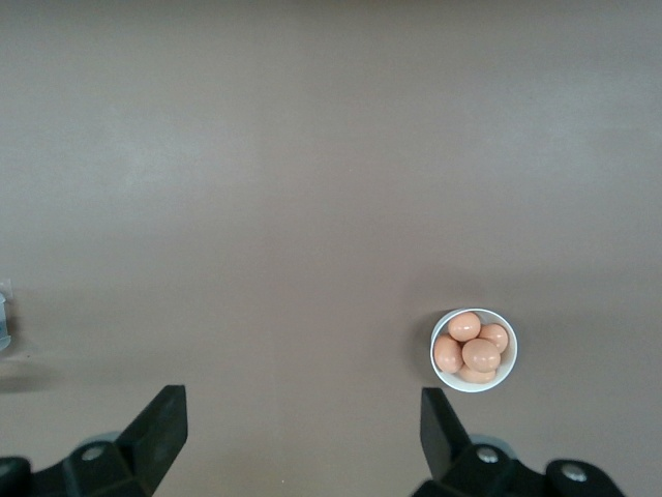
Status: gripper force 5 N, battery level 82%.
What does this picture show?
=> A view from above of a plain greyish surface with a small white bowl of brown eggs on the right, two black gripper fingers at the bottom, and part of a pale, translucent object at the left edge.
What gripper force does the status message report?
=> The reported gripper force is 5 N.
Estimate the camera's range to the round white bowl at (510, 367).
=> 53.8 centimeters.
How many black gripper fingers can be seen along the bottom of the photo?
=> Two gripper fingers.
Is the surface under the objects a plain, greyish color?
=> Yes, the surface is plain and greyish.
